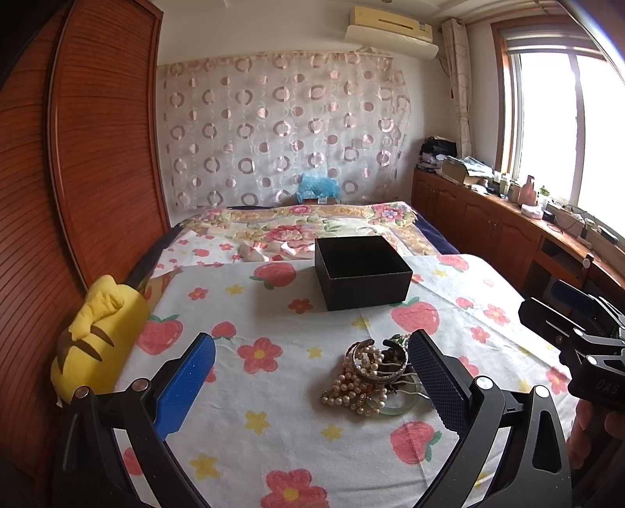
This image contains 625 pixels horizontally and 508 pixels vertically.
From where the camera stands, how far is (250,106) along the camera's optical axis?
167.3cm

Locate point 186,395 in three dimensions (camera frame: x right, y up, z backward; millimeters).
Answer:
(-49, -50, -74)

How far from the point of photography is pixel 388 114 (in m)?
1.807

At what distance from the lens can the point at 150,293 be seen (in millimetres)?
565

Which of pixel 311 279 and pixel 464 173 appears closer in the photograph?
pixel 311 279

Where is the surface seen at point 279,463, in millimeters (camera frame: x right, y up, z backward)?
(-29, -178, -160)

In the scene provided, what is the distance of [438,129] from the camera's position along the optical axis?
6.254 ft

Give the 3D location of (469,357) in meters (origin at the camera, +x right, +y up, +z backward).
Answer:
(0.210, -0.122, -0.253)

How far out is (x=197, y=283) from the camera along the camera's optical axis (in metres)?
0.398

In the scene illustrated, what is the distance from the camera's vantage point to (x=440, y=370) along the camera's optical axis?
75 mm

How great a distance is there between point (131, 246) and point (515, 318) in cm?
128.4

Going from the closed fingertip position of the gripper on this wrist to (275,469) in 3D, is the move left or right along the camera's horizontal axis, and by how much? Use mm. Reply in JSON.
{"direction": "left", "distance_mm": 32}

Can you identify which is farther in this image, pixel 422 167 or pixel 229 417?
pixel 422 167

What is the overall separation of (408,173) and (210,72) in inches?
82.95

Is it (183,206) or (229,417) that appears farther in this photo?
(183,206)

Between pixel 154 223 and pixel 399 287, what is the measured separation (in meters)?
1.230

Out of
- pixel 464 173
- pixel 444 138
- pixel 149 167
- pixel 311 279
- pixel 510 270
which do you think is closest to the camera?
pixel 311 279

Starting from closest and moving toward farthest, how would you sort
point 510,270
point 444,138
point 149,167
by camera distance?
point 149,167, point 510,270, point 444,138

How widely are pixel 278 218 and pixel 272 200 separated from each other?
2.734 feet

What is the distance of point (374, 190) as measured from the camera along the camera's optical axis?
2130 millimetres

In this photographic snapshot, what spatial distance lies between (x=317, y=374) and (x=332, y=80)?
7.261 ft

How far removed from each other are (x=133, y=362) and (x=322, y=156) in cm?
213.0

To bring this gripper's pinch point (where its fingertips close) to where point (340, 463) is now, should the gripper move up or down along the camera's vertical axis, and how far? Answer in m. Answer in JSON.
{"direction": "down", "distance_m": 0.143}

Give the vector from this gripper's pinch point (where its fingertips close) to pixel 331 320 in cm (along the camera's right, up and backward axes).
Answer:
(2.8, -4.1, -19.7)

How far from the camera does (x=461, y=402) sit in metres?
0.057

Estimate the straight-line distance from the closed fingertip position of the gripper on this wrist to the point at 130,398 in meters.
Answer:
0.098

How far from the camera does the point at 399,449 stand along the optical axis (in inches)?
6.56
